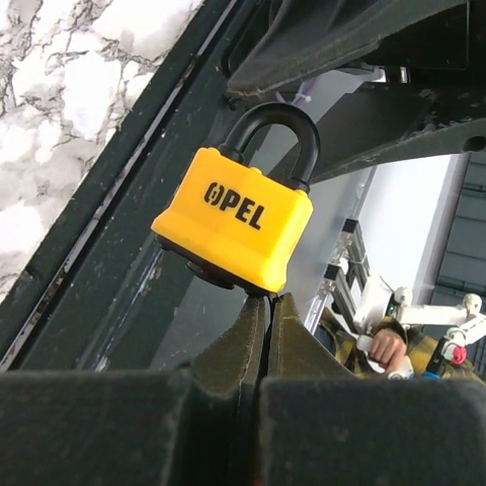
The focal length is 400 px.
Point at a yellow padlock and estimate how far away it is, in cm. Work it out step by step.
Position in the image: (234, 222)
Endpoints: (208, 280), (276, 104)
Apparent span = √((276 − 208)² + (280 − 104)²) = 189 px
Actual span ≈ 6.6 cm
Depth = focal length × actual span ÷ apparent span = 400 × 6.6 ÷ 189 = 14.0 cm
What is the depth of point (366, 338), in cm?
107.3
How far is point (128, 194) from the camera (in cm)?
30.9
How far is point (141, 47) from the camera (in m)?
0.28
